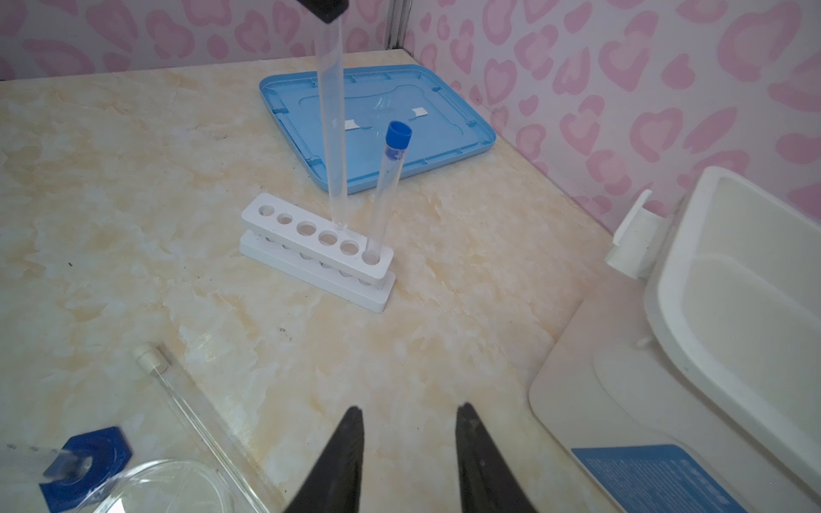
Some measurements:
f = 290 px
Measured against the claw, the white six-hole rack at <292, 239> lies left.
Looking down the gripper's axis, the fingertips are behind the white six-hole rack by 18 cm.
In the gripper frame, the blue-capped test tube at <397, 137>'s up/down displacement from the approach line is 7 cm up.
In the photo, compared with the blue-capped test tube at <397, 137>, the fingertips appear lower.
